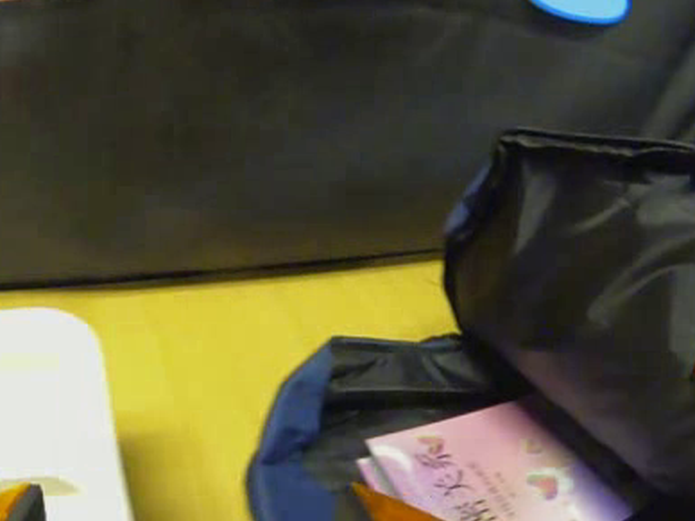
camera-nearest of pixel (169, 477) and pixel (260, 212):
Pixel (169, 477)
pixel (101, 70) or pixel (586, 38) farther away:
Pixel (586, 38)
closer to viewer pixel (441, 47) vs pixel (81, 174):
Pixel (81, 174)
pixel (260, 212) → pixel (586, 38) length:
404 mm
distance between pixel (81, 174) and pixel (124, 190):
38 mm
